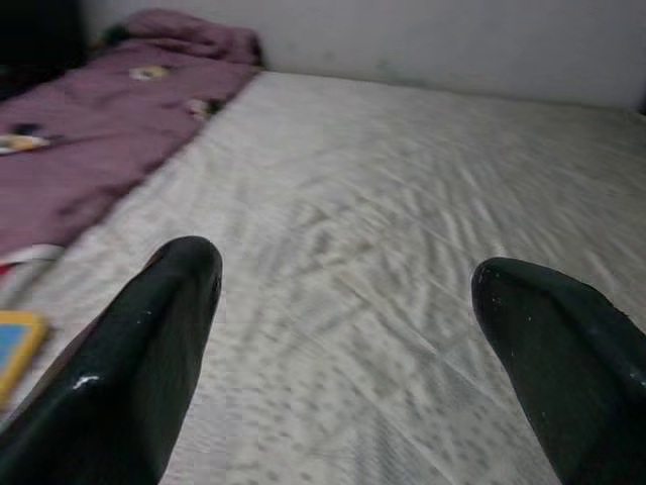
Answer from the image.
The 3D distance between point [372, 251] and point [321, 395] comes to 9.6 inches.
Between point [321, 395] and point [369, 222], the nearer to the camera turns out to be point [321, 395].
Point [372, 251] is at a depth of 22.7 inches.
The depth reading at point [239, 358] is 16.2 inches.
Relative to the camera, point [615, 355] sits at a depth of 2.4 inches.
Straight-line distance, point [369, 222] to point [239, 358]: 12.1 inches.
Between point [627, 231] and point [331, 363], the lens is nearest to point [331, 363].
